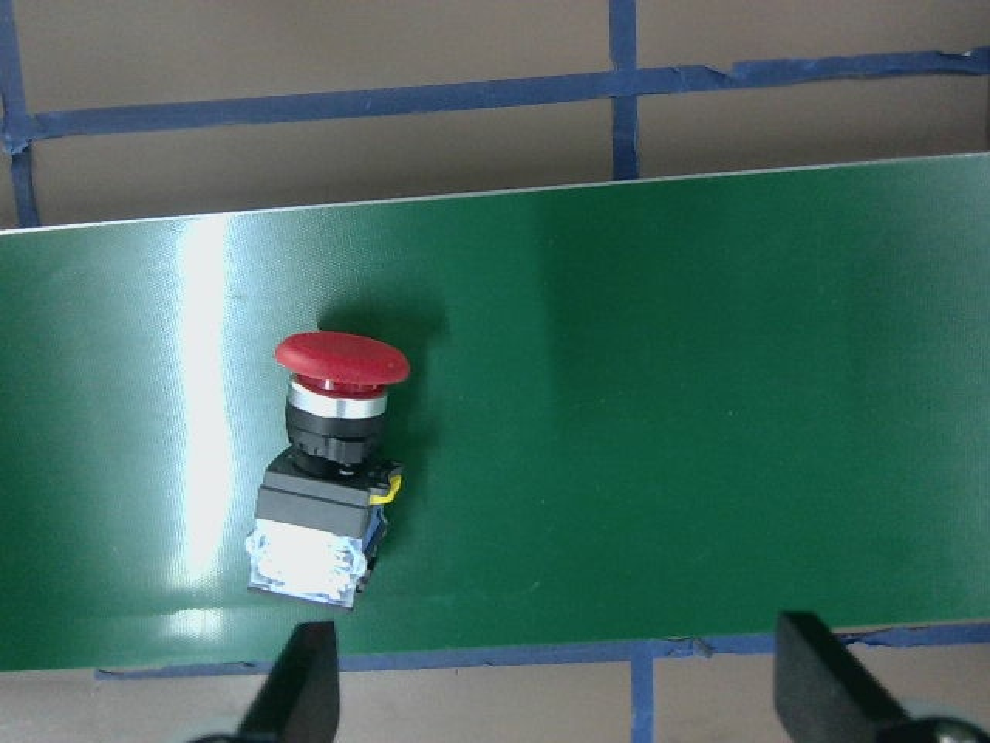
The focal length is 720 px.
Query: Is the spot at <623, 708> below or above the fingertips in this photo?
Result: In the photo, the spot at <623, 708> is below the fingertips.
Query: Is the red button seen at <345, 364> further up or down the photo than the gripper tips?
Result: In the photo, the red button seen at <345, 364> appears further up.
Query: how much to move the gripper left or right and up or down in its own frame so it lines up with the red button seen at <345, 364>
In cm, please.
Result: It's 5.5cm left and 5.5cm up.
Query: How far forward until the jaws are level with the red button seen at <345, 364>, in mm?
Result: Something like 49mm.
